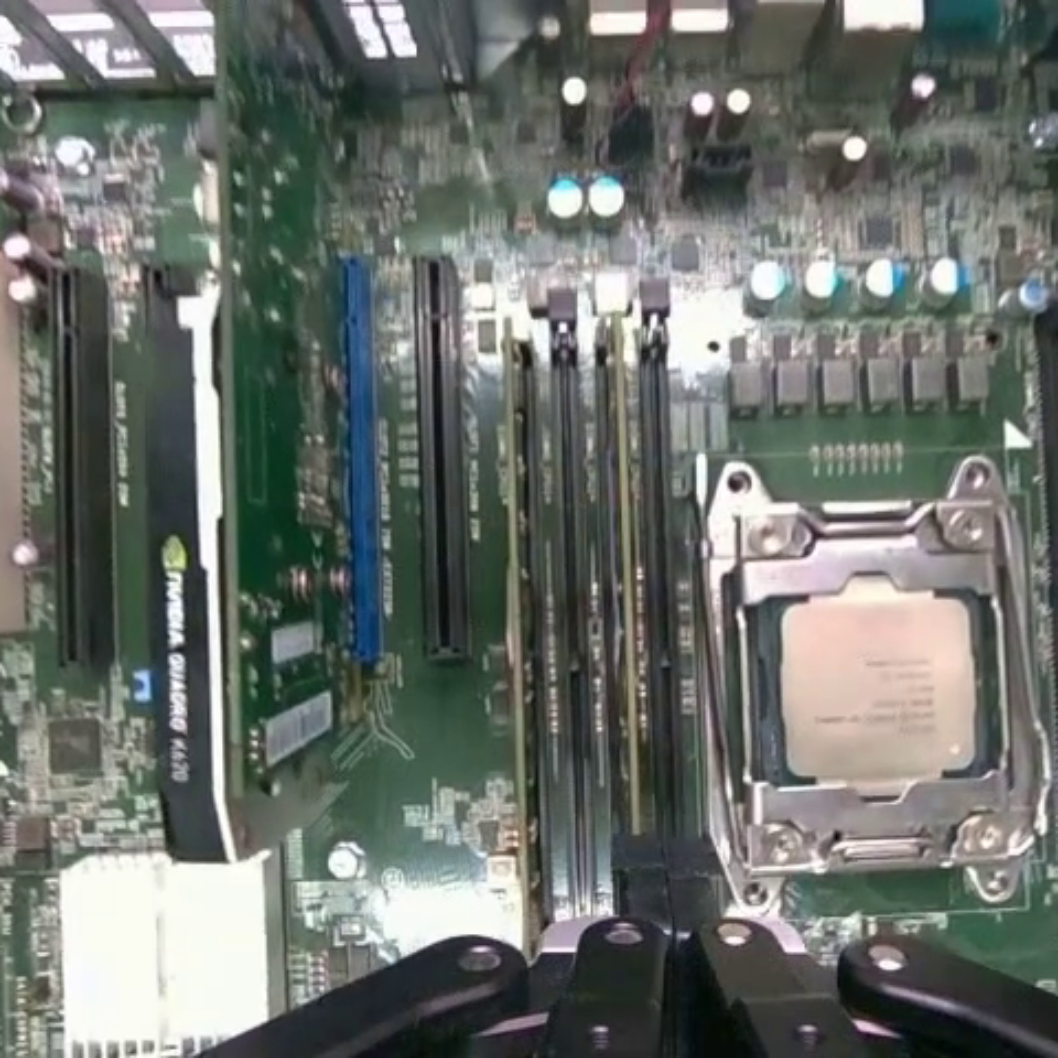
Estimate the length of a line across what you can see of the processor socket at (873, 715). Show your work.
Physical size ≈ 8.3 cm
Edges: (868, 503), (878, 869)
Size in pixels = √((878 − 868)² + (869 − 503)²) = 366 px
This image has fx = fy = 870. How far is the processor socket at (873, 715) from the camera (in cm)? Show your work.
Depth = focal length × physical size / size in pixels = 870 × 8.3 / 366 = 19.7 cm
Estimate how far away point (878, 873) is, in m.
0.200
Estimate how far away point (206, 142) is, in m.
0.202
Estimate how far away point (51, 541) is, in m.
0.195
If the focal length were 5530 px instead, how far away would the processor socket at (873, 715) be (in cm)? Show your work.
Depth = focal length × physical size / size in pixels = 5530 × 8.3 / 366 = 125.4 cm
